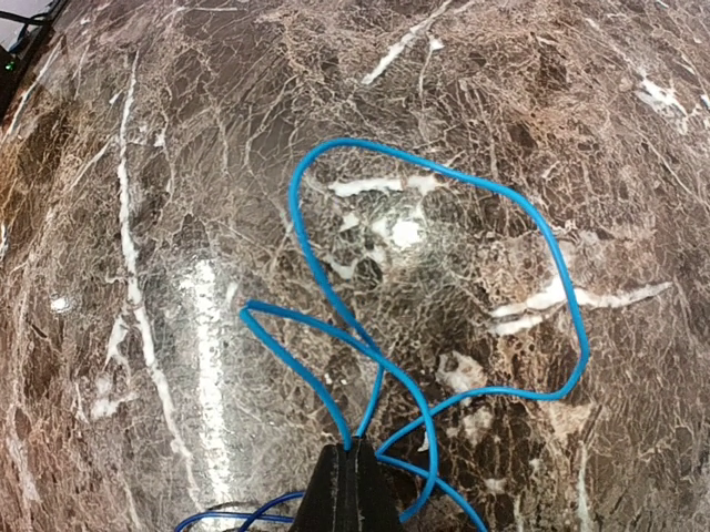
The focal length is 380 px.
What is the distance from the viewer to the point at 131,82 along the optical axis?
19.1 centimetres

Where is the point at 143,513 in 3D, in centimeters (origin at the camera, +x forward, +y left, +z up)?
(10.7, 7.5, -9.2)

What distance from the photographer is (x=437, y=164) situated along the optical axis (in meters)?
0.13

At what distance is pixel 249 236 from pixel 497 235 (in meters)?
0.09

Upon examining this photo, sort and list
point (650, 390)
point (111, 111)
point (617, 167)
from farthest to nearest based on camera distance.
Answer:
1. point (111, 111)
2. point (617, 167)
3. point (650, 390)

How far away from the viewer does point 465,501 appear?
0.09m

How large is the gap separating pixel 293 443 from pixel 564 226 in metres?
0.11

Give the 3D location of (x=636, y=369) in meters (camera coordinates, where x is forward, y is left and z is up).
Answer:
(0.094, -0.093, -0.033)

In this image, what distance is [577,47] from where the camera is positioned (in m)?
0.14

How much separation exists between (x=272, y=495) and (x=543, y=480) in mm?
83

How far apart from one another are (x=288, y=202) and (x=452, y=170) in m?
0.06

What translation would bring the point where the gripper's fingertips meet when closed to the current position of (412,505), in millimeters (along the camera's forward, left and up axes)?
(2, -19, -18)

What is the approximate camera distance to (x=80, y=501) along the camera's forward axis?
112mm

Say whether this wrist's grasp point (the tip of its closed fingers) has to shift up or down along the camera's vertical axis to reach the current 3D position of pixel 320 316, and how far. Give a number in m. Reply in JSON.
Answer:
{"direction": "up", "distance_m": 0.036}

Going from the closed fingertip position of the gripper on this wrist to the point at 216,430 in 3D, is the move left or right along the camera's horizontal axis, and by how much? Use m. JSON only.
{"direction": "left", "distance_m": 0.043}

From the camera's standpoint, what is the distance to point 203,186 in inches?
5.82

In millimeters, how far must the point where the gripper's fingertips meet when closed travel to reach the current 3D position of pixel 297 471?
22

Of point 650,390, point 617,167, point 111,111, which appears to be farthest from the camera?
point 111,111

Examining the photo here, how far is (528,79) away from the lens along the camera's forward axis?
0.14m

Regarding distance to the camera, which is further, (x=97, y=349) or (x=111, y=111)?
(x=111, y=111)

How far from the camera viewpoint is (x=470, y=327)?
0.362ft

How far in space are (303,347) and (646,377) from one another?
0.373 ft

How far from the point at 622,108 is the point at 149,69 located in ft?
0.84

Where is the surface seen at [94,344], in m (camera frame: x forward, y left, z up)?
(0.134, 0.105, -0.032)

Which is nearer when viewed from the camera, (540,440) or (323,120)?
(540,440)

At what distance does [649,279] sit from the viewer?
0.334 feet

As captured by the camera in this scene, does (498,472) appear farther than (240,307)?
No
